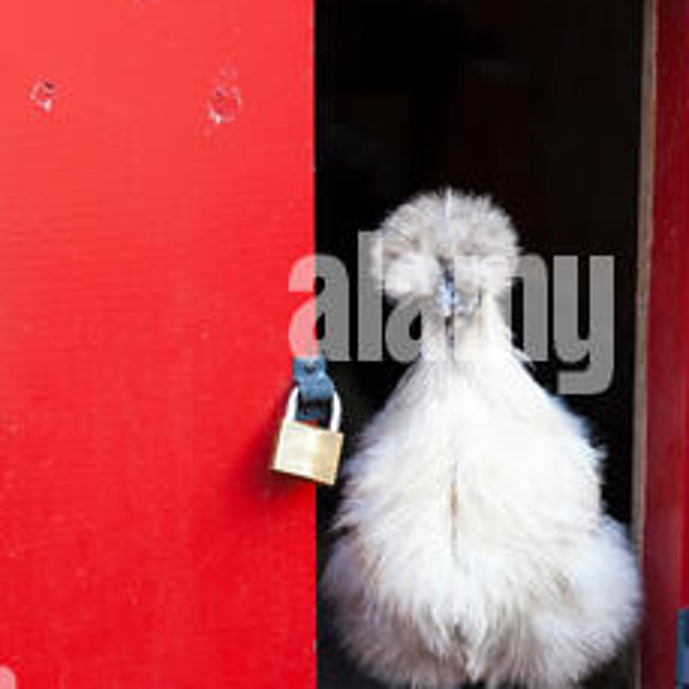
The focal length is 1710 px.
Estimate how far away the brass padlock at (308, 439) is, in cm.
295.1
